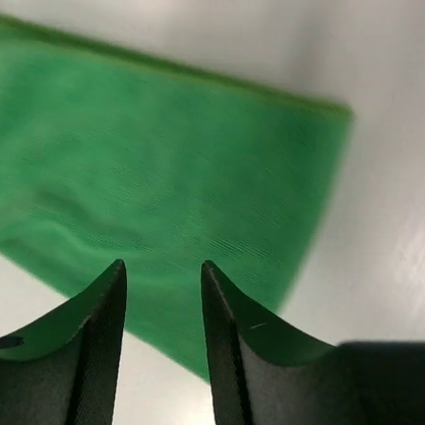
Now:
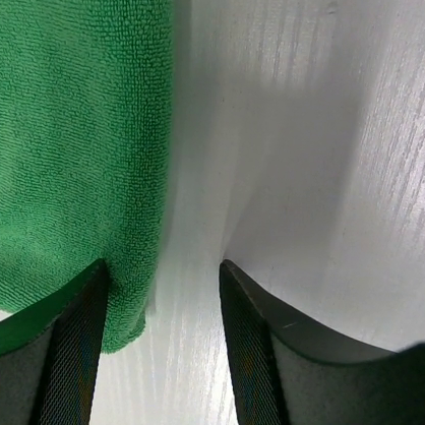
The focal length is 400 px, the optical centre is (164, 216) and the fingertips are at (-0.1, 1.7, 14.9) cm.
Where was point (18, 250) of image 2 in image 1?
[164, 294]
